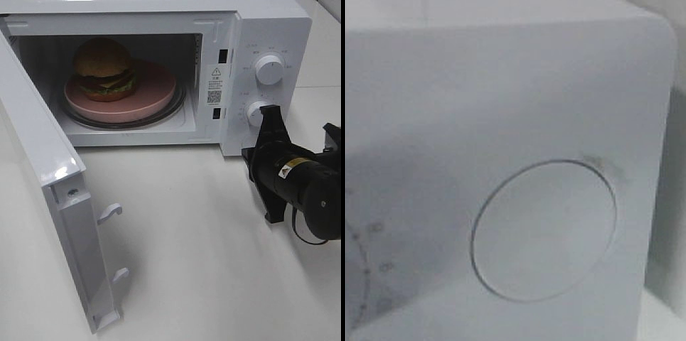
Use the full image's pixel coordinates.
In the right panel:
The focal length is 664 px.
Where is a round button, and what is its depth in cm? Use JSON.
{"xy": [542, 228], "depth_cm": 14.5}
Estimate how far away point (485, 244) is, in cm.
14.0
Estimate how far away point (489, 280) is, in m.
0.145
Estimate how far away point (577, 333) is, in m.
0.166
